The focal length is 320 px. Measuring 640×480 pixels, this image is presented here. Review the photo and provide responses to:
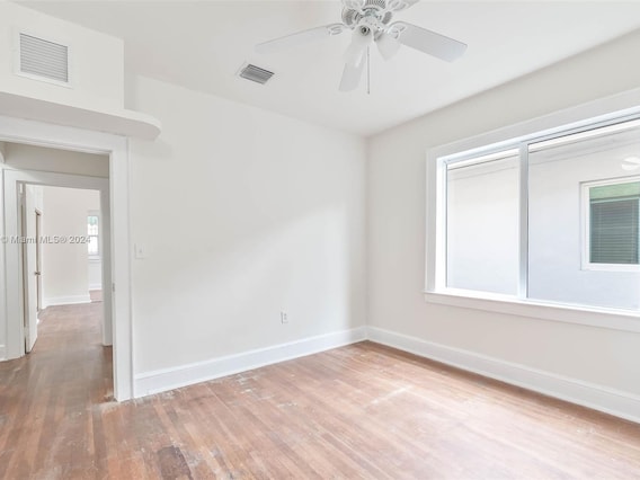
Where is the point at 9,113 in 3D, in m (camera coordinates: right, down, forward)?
(-2.10, -0.86, 2.09)

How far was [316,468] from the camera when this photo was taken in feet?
6.00

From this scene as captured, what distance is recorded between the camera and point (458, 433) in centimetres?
220

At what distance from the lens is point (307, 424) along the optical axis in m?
2.28

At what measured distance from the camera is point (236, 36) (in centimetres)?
221

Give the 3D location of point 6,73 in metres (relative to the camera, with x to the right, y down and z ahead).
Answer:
(-1.86, -0.98, 1.82)

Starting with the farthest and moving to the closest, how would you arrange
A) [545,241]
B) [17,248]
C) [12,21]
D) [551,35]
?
[17,248]
[545,241]
[551,35]
[12,21]

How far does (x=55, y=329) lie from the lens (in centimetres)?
476

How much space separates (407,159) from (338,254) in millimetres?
1421

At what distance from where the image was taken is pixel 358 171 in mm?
4359

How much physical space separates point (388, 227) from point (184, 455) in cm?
317

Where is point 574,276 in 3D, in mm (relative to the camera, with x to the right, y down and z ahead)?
(2116, 305, 2786)

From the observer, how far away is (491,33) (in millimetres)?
2275

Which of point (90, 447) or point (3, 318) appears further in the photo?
point (3, 318)

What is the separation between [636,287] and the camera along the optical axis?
2.49 m

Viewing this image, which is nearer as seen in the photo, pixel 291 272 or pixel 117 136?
pixel 117 136

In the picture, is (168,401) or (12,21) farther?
(168,401)

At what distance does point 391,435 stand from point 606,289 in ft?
6.72

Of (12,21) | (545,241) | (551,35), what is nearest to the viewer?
(12,21)

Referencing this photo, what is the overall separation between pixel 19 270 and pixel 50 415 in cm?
212

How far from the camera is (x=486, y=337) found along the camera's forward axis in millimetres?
3184

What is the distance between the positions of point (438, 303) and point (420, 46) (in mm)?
2603

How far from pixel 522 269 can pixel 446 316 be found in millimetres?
869
